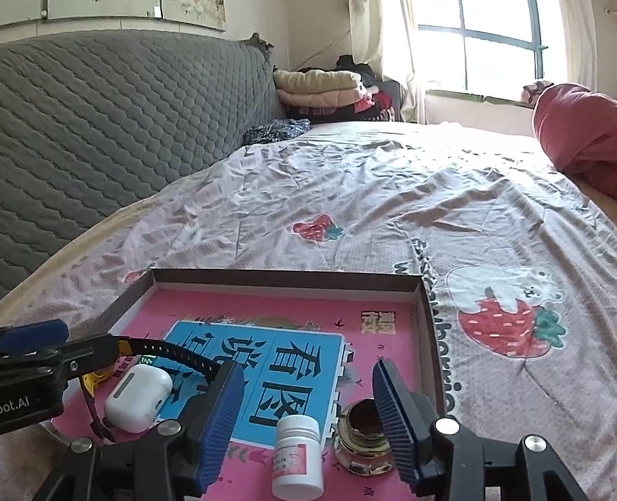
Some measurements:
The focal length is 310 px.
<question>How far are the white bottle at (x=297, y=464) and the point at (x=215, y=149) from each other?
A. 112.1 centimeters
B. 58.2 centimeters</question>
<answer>A</answer>
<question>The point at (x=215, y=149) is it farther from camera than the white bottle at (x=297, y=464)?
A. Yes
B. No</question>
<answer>A</answer>
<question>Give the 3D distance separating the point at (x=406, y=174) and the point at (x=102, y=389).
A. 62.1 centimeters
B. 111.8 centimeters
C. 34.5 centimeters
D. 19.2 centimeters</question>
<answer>A</answer>
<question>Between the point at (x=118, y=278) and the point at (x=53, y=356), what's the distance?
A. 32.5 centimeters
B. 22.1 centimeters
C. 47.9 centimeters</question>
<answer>A</answer>
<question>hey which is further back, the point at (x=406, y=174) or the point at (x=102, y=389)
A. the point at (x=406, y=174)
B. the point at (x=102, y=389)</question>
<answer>A</answer>
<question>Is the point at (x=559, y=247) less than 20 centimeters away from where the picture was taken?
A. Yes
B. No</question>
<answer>B</answer>
